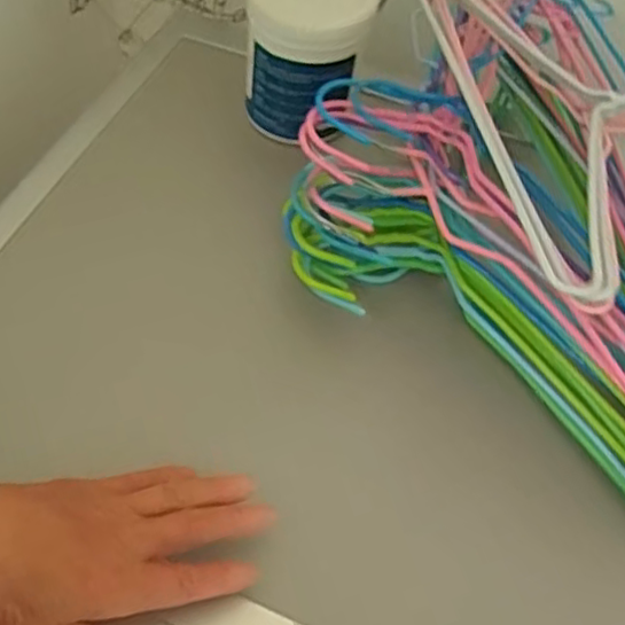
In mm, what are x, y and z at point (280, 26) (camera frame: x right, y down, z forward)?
(-25, -206, 531)

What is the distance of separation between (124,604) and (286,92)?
384mm

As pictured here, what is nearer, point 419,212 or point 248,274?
point 419,212

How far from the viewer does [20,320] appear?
0.595 metres

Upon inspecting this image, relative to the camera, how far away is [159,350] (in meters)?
0.624

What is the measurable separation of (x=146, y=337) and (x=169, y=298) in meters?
0.039

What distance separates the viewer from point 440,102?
48.6 centimetres

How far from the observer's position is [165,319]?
624 millimetres

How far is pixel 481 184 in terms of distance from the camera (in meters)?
0.462

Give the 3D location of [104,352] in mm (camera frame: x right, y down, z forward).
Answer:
(-179, 35, 614)

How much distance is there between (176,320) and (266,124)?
0.181 m

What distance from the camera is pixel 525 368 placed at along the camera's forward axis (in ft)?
1.659

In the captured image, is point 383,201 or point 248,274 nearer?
point 383,201

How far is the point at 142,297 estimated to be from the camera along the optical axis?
2.033ft

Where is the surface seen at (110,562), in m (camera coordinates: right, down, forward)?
(-0.094, 0.116, 0.332)

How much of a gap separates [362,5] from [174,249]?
242mm

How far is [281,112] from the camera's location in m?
0.576

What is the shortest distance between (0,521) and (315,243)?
0.907ft

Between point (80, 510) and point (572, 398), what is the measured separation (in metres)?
0.312

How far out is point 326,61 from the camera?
0.539m
